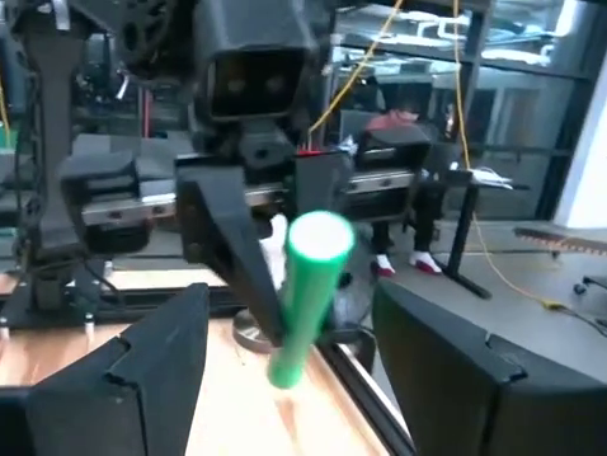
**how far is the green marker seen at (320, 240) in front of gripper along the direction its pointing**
That'd be 1.7 centimeters.

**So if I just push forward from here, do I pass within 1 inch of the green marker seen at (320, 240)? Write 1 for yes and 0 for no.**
1

